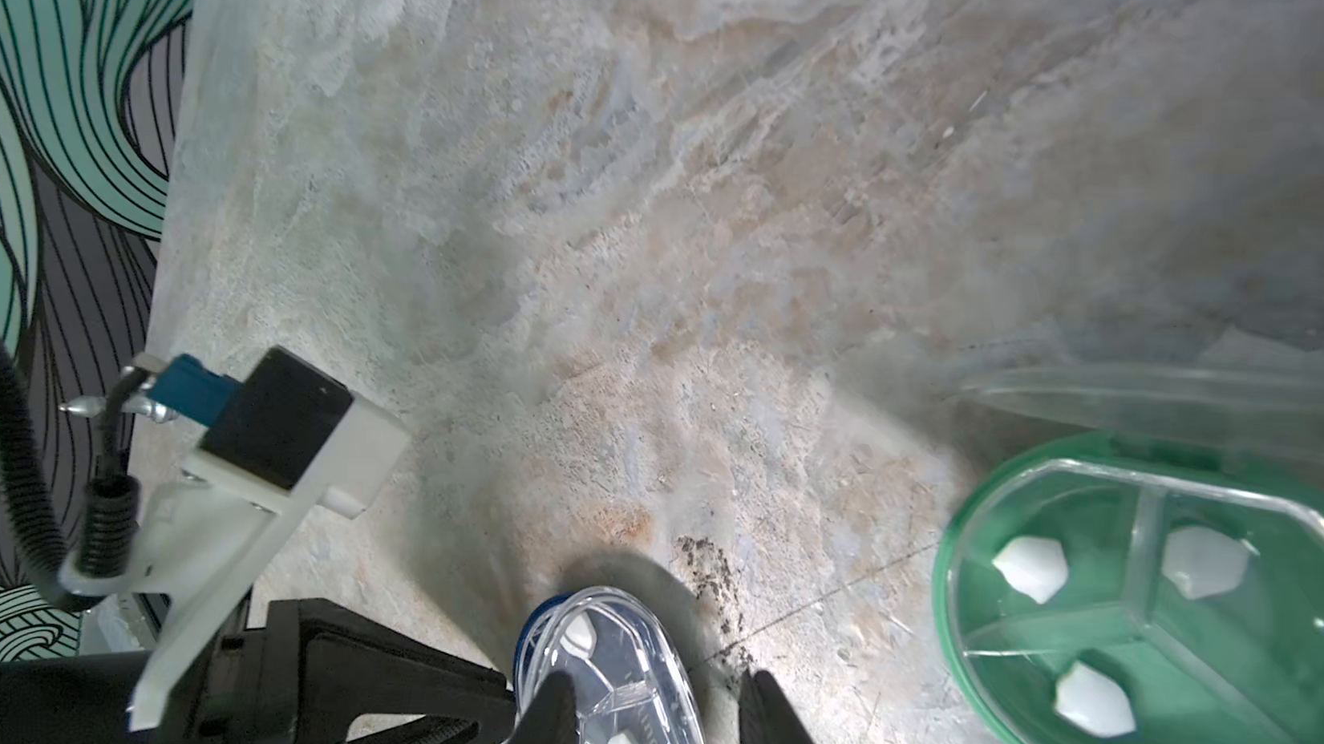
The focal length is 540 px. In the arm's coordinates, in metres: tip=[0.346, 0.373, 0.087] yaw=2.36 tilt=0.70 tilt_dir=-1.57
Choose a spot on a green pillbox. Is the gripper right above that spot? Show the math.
Green pillbox: at (1161, 633)
Going straight down, the gripper lands at: (778, 577)
Gap right in the picture ≈ 0.085 m
Gap up in the picture ≈ 0.004 m
Picture right, in the arm's axes = (cos(yaw), sin(yaw)) = (cos(2.36), sin(2.36)) = (-0.710, 0.704)
Picture up, in the arm's axes = (-sin(yaw), cos(yaw)) = (-0.704, -0.710)
Move = gap right × picture right + gap up × picture up = 0.085 × (-0.710, 0.704) + 0.004 × (-0.704, -0.710) = (-0.063, 0.057) m
New position = tip + move = (0.346, 0.373) + (-0.063, 0.057) = (0.283, 0.430) m
Distance to move = √((-0.063)² + 0.057²) = 0.085 m
Lined up (within 0.02 m)? 0.085 ≥ 0.02, so no
